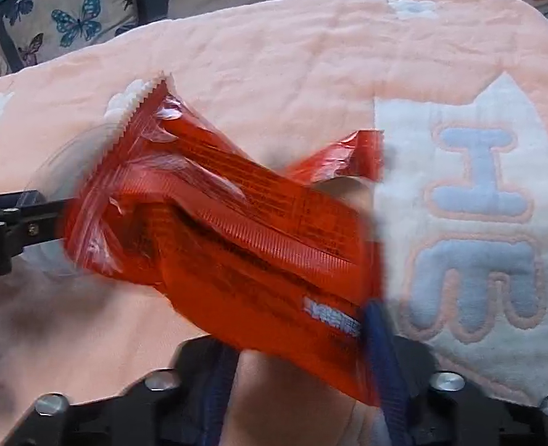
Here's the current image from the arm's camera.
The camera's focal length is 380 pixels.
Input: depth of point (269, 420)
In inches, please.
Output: I'd say 4.6 in.
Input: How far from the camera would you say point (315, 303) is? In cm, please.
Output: It's roughly 10.8 cm from the lens.
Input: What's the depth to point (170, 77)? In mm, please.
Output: Maybe 256 mm.
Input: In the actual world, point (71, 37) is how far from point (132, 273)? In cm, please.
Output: approx 119.3 cm
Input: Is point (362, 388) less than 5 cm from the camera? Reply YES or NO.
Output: NO
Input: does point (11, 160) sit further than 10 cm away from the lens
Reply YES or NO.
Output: YES
